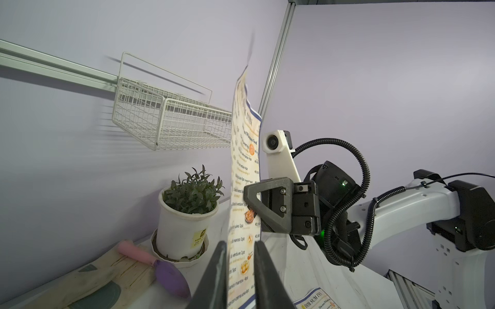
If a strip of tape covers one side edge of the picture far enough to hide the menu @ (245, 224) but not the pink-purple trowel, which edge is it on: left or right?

right

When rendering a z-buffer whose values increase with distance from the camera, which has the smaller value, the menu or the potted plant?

the menu

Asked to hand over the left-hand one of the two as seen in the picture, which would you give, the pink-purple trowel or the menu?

the pink-purple trowel

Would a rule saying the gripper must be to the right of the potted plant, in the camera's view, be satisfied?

yes

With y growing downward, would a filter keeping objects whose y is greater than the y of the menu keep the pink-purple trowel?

yes

